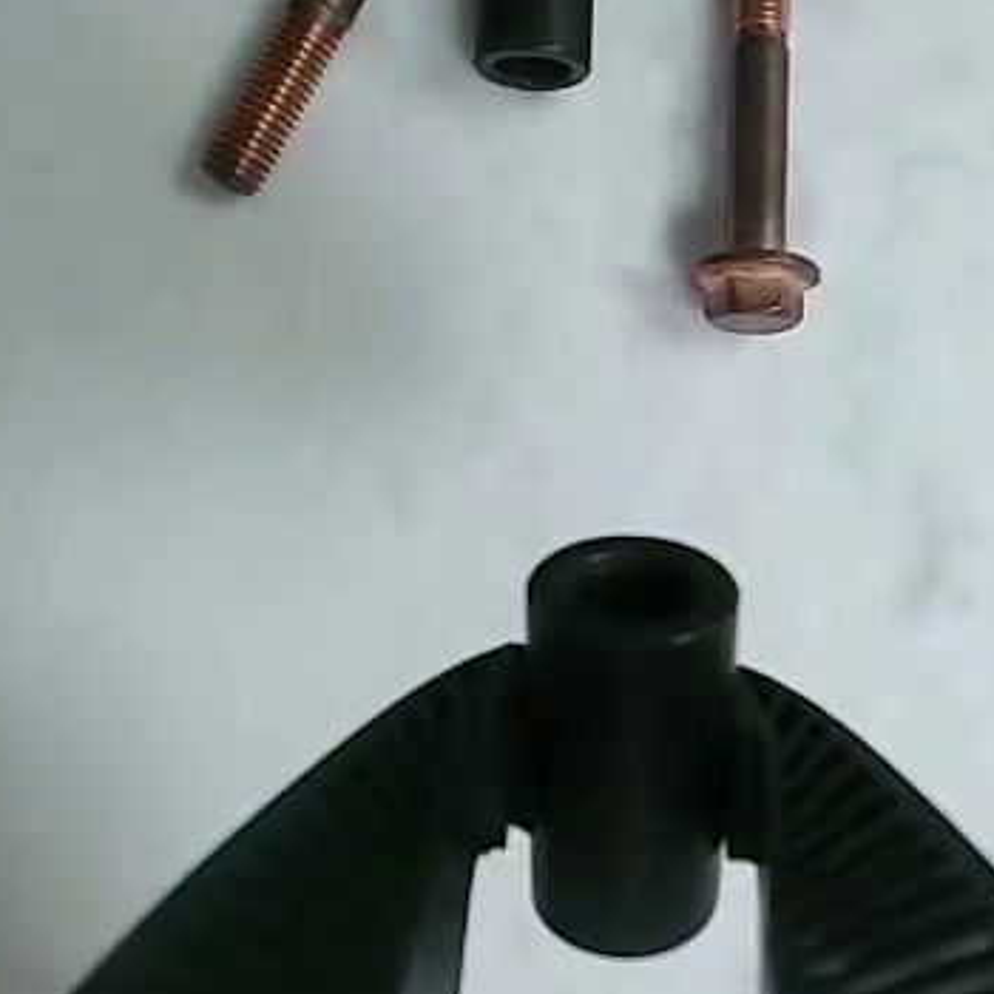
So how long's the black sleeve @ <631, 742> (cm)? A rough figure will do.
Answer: 4cm
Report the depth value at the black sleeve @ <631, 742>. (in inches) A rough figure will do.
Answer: 5in
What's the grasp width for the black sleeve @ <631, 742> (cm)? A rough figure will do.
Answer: 2cm
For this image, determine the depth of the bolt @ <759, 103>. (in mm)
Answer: 204mm
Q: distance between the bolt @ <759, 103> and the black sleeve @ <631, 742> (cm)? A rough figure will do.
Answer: 12cm
